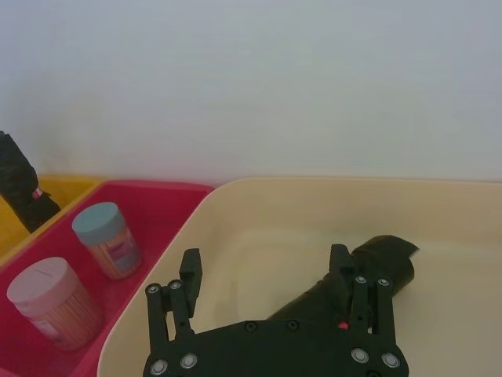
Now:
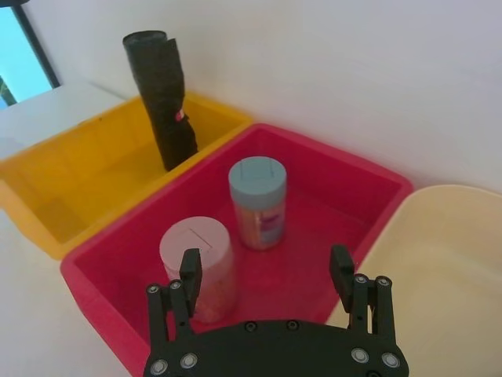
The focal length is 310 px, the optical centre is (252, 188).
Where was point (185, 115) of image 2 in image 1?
[44, 193]
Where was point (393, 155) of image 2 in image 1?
[204, 174]
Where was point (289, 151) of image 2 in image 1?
[134, 195]
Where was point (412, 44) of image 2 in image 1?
[173, 99]
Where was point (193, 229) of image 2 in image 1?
[38, 269]
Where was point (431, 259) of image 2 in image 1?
[252, 239]
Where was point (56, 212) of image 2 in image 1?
out of view
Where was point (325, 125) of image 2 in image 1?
[156, 168]
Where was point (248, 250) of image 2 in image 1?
[113, 281]
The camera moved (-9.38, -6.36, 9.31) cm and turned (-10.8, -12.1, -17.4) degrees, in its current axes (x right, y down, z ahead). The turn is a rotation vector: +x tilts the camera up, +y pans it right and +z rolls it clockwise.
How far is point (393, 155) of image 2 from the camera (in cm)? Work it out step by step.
In image 1: (204, 174)
Lens distortion: small
With the camera's turn undone = (204, 174) rotated by (10.8, 12.1, 17.4) degrees = (284, 111)
Disparity in x = 284 - 393 = -109 px
Pixels from centre = 284 - 252 = 32 px
Depth = (focal length * move right - pixels from centre * move ahead) / disparity = (310 * (-9.38) - 32 * 9.31) / (-109) = (-2907.8 - 297.92) / (-109) = -3205.72 / (-109) = 29.4 cm
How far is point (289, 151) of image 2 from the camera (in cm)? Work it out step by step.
In image 1: (134, 195)
Lens distortion: small
With the camera's turn undone = (134, 195) rotated by (10.8, 12.1, 17.4) degrees = (214, 113)
Disparity in x = 214 - 289 = -75 px
Pixels from centre = 214 - 252 = -38 px
Depth = (focal length * move right - pixels from centre * move ahead) / disparity = (310 * (-9.38) - (-38) * 9.31) / (-75) = (-2907.8 - (-353.78)) / (-75) = -2554.02 / (-75) = 34.1 cm
